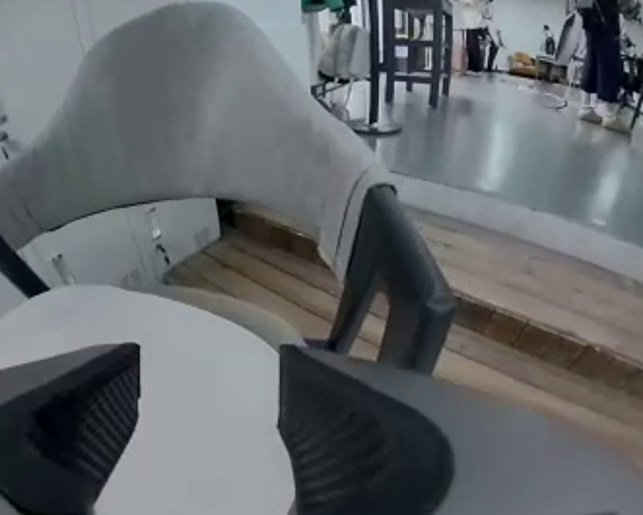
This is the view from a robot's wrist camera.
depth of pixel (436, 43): 1.760 m
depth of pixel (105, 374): 0.065 m
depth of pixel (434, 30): 1.714 m
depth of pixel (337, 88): 2.066 m
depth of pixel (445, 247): 0.915 m
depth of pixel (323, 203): 0.282 m
